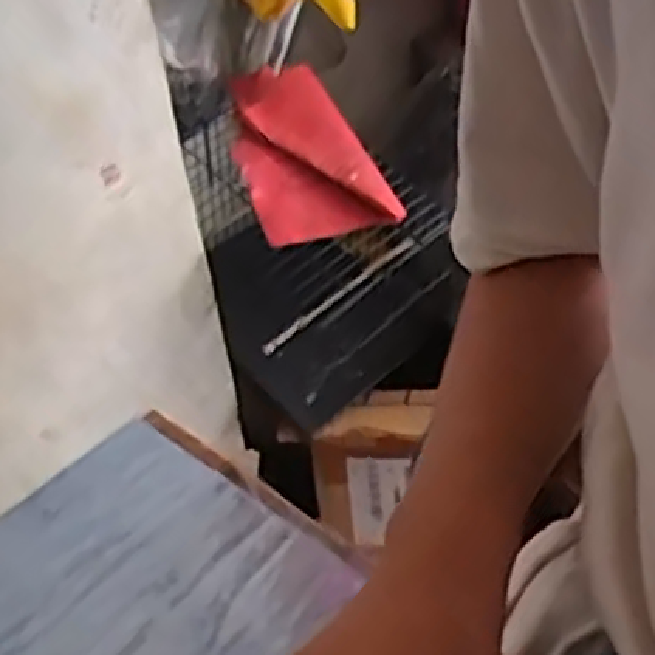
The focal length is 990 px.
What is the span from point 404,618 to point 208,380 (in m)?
0.591

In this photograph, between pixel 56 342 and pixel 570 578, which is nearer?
pixel 570 578

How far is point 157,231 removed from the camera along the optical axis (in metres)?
0.773

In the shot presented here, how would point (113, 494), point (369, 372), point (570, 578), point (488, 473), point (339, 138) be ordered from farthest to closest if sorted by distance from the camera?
point (369, 372), point (339, 138), point (113, 494), point (570, 578), point (488, 473)

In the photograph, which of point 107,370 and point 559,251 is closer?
point 559,251

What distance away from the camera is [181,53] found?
0.833m

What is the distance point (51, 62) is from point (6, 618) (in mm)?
357

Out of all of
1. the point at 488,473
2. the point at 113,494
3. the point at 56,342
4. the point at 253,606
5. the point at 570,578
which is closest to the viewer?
the point at 488,473

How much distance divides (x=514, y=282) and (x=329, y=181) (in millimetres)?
447

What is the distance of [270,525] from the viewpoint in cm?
48.5

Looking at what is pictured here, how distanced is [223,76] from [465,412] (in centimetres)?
60.9

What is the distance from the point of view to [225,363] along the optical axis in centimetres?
89.7

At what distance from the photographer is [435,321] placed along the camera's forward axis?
3.126 ft

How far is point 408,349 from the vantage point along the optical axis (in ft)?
3.107

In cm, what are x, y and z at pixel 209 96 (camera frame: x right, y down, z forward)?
(-10.7, -21.0, 89.2)

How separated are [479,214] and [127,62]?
0.351 meters

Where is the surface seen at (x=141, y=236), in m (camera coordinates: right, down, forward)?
(-0.144, -0.071, 0.766)

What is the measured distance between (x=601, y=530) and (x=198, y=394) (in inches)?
22.74

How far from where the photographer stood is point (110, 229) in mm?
743

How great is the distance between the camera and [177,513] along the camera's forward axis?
1.632ft

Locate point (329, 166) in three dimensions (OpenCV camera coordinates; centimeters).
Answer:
(0.1, -13.9, 84.5)

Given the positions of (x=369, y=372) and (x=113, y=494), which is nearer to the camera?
(x=113, y=494)

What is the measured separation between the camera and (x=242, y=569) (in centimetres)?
46.7
